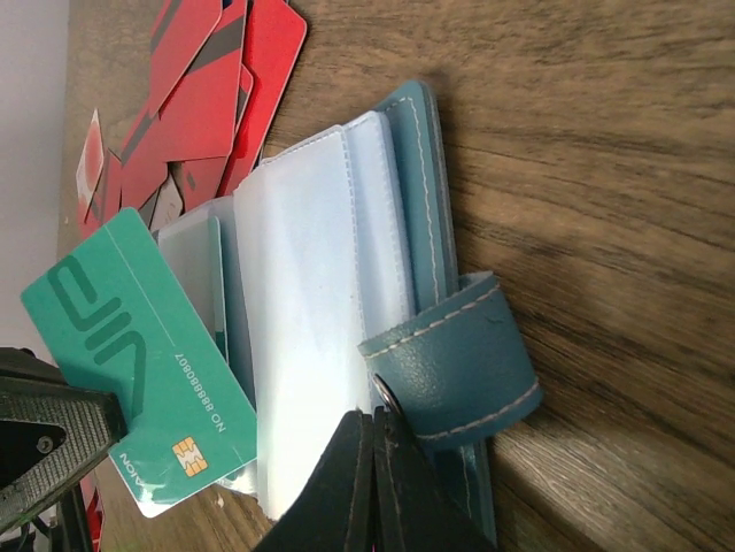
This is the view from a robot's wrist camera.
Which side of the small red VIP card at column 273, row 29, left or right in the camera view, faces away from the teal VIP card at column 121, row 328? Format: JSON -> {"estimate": "right"}
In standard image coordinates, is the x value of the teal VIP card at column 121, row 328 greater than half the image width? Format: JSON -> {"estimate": "no"}
